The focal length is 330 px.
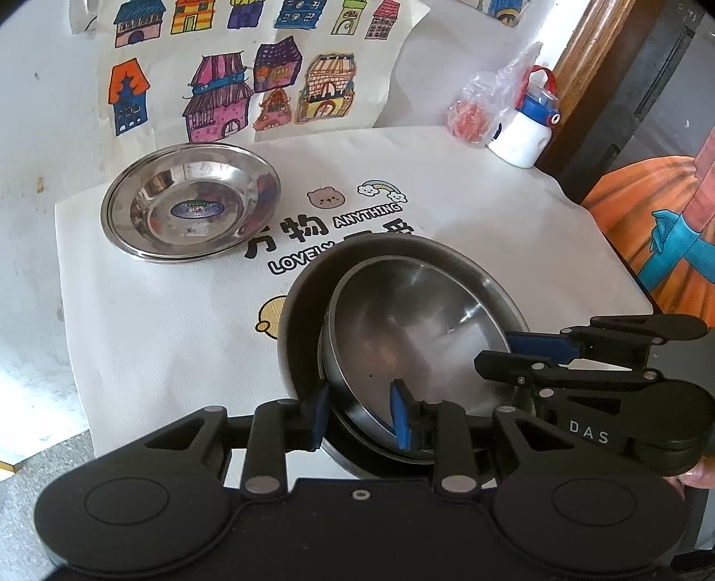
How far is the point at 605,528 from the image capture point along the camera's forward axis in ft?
0.123

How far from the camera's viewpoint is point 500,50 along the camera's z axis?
0.432m

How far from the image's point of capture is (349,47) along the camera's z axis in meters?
0.316

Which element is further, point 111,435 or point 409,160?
point 409,160

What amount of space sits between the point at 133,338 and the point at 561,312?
42.6 cm

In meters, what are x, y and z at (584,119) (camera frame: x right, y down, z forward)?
(0.497, -0.426, 0.533)

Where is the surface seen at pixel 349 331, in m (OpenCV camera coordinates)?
(-0.007, 0.012, 0.180)

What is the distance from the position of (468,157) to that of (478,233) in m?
0.196

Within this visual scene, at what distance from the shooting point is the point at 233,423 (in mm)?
92

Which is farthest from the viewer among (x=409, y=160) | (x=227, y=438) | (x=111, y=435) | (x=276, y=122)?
(x=409, y=160)

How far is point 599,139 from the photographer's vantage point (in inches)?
23.57

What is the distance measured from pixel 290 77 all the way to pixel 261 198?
0.175 m

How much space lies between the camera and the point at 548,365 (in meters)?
0.156

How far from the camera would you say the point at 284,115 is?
0.352 metres

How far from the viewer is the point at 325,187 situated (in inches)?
13.49

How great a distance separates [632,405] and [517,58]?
1.807 feet

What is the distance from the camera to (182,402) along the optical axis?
18.9cm

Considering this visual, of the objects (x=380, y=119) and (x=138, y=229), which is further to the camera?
(x=380, y=119)

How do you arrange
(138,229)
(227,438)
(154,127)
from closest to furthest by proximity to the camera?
(227,438) < (138,229) < (154,127)

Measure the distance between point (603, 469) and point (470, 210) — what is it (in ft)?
1.281

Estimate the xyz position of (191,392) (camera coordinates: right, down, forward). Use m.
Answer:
(-0.112, 0.055, 0.195)

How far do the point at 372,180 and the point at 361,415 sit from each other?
30.5cm

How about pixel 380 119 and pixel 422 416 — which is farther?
pixel 380 119
